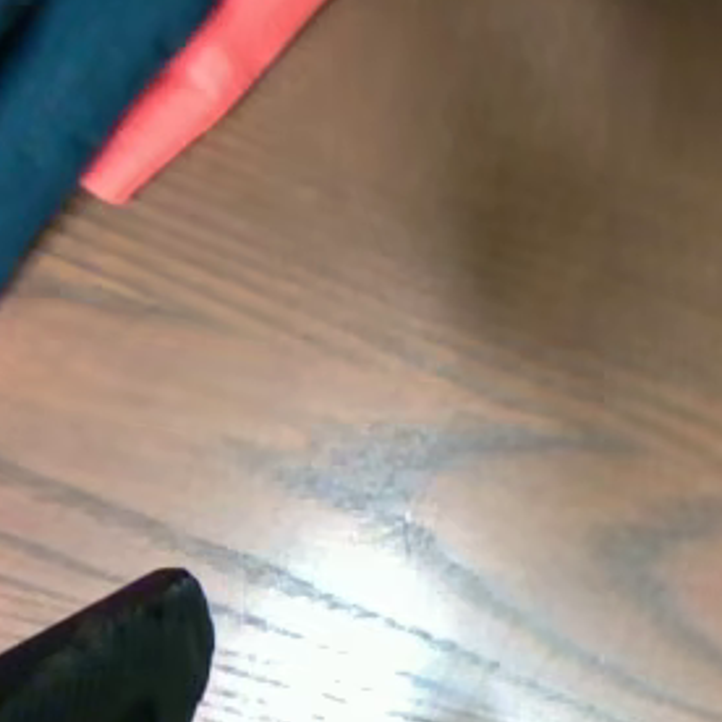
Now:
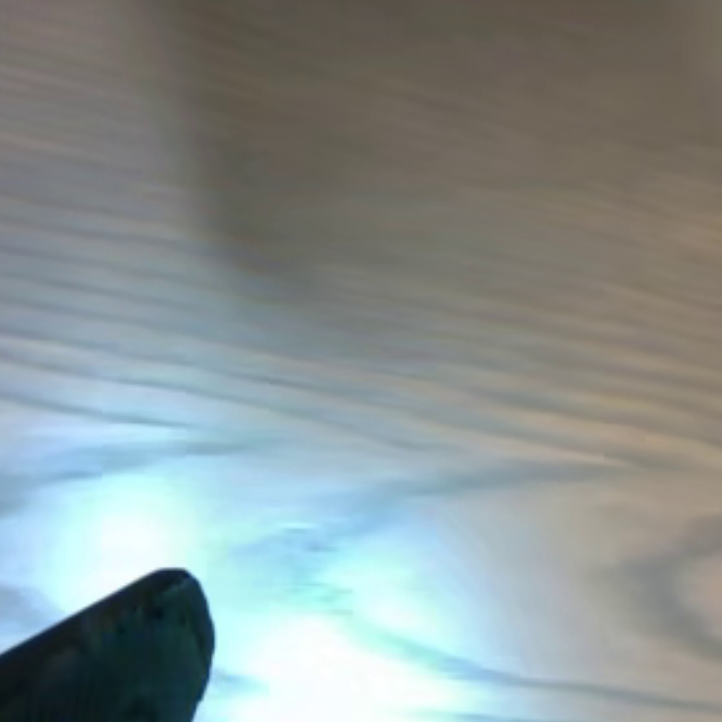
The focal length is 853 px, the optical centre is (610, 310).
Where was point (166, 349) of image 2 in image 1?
[559, 359]
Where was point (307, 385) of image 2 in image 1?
[655, 404]
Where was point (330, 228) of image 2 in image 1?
[688, 283]
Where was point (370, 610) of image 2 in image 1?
[678, 608]
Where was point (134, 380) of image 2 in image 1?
[533, 380]
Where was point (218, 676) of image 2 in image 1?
[553, 637]
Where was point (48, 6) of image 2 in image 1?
[522, 109]
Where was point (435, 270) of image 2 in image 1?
out of view
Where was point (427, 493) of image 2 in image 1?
out of view
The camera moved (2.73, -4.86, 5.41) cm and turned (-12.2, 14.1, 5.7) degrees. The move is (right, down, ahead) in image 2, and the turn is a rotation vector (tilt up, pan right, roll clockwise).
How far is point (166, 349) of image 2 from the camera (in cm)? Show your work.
Same point in image 1: (559, 359)
Lens distortion: small
Without the rotation = (559, 359) rotated by (12.2, -14.1, -5.7) degrees = (335, 190)
Parallax in x = 335 - 166 = 169 px
Pixels from centre = 335 - 610 = -275 px
Depth = (focal length * move right - pixels from centre * move ahead) / parallax = (853 * 2.73 - (-275) * 5.41) / 169 = (2328.69 - (-1487.75)) / 169 = 3816.44 / 169 = 22.6 cm
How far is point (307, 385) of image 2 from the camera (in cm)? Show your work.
Same point in image 1: (655, 404)
Lens distortion: small
Without the rotation = (655, 404) rotated by (12.2, -14.1, -5.7) degrees = (443, 227)
Parallax in y = 227 - 385 = -158 px
Pixels from centre = 227 - 310 = -83 px
Depth = (focal length * move down - pixels from centre * move ahead) / parallax = (853 * (-4.86) - (-83) * 5.41) / (-158) = (-4145.58 - (-449.03)) / (-158) = -3696.55 / (-158) = 23.4 cm
